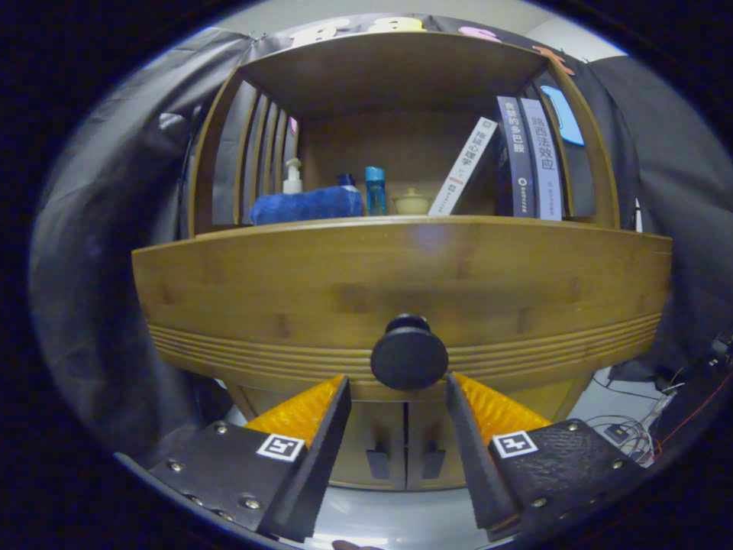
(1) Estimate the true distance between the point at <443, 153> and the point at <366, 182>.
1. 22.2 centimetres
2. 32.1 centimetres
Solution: 1.
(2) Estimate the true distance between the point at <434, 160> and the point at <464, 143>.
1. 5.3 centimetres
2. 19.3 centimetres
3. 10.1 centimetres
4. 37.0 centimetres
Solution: 3.
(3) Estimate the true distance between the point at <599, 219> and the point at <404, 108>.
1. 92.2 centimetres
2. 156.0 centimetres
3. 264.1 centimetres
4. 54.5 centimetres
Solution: 4.
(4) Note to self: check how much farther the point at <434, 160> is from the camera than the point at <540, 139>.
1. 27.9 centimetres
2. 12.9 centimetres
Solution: 1.
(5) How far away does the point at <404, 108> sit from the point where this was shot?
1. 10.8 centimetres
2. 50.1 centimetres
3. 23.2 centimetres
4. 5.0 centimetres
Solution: 2.
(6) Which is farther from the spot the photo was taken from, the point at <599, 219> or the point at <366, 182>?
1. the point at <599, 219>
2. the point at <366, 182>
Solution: 2.
